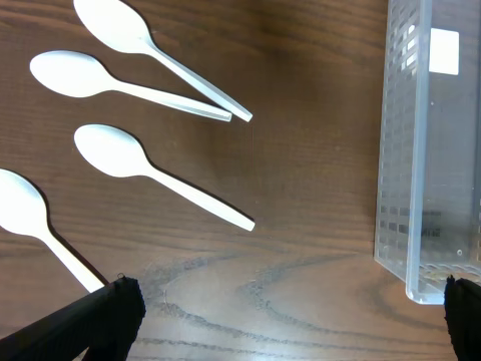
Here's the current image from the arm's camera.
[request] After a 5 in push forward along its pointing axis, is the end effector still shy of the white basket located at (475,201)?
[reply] Yes
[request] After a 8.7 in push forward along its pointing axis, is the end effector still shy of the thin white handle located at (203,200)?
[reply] No
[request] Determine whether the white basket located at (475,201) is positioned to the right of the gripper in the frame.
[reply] Yes
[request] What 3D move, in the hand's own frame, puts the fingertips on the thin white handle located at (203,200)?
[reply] Left: 7.5 cm / down: 6.7 cm / forward: 17.6 cm
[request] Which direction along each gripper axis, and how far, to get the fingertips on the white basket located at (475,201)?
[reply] Right: 18.5 cm / down: 8.8 cm / forward: 21.2 cm
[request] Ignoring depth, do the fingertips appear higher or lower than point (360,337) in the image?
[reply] Higher
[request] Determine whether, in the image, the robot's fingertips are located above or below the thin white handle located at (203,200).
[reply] Below
